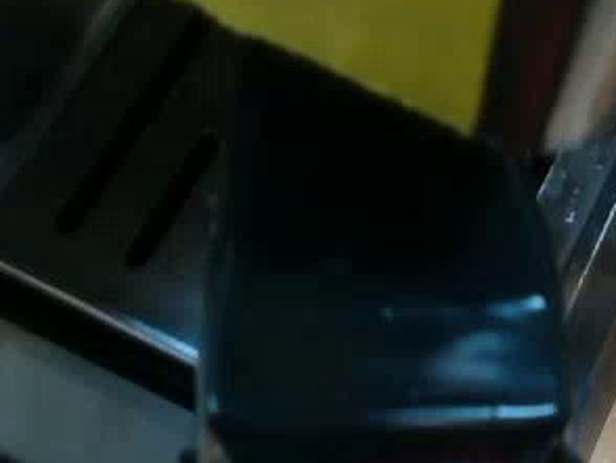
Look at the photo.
distance between the surface at (556,459) and the surface at (384,380) - 0.6 inches
distance between the surface at (202,120) and the surface at (237,208) - 7.0 inches
distance between the surface at (258,283) and the surface at (141,378) - 6.3 inches
closest to lens, the surface at (141,378) or the surface at (258,283) - The surface at (258,283)
the surface at (237,208) z-depth - 3.8 inches
the surface at (384,380) z-depth - 3.6 inches
the surface at (202,120) depth - 10.7 inches
range to the surface at (122,317) - 9.9 inches
